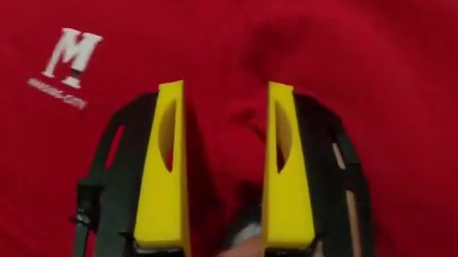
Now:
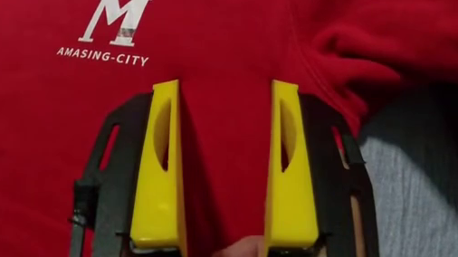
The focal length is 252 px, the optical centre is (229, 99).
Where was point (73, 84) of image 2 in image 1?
[38, 113]
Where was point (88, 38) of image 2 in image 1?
[50, 71]
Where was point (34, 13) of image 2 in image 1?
[16, 33]
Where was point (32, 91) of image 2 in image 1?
[9, 111]
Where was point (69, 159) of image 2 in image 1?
[31, 174]
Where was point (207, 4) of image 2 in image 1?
[148, 55]
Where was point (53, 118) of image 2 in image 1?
[23, 138]
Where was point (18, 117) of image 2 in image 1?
out of view
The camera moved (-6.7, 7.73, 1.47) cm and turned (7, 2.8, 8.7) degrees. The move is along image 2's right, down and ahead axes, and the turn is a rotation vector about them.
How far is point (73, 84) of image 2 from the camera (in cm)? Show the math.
Same point in image 1: (38, 113)
Lens distortion: too large to triangulate
Estimated depth ≈ 17.2 cm
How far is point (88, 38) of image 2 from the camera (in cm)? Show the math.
Same point in image 1: (50, 71)
Lens distortion: too large to triangulate
Estimated depth ≈ 18.8 cm
